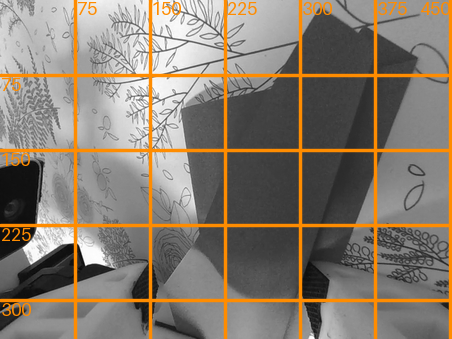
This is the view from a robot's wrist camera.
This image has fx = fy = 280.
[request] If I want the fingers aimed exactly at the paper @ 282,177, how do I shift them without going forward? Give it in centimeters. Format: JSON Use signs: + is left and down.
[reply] {"left_cm": -1.4, "down_cm": -3.7}
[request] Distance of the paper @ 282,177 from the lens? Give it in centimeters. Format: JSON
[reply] {"answer_cm": 7.8}
